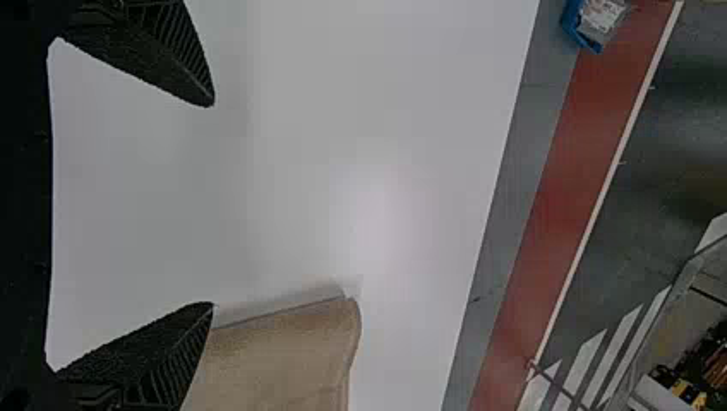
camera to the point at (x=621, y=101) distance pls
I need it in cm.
223.7 cm
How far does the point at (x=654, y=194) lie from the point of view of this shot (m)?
3.243 m
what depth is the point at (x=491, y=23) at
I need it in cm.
34.6 cm
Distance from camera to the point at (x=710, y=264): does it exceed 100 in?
yes
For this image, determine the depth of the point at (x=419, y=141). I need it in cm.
35.7 cm
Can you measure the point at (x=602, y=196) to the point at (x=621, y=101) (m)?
0.699 m
